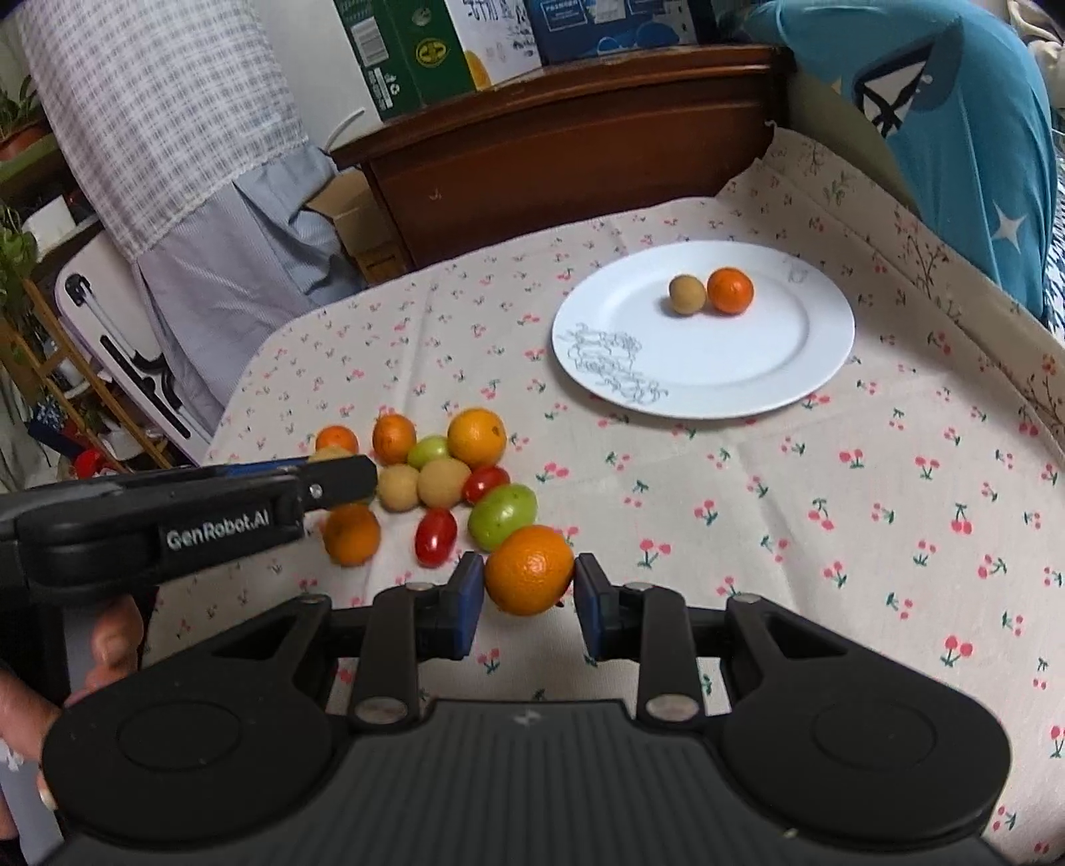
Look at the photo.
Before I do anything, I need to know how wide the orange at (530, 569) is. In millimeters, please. 28 millimetres.
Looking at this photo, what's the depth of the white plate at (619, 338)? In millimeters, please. 324 millimetres.
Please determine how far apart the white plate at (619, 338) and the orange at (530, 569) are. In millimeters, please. 224 millimetres.
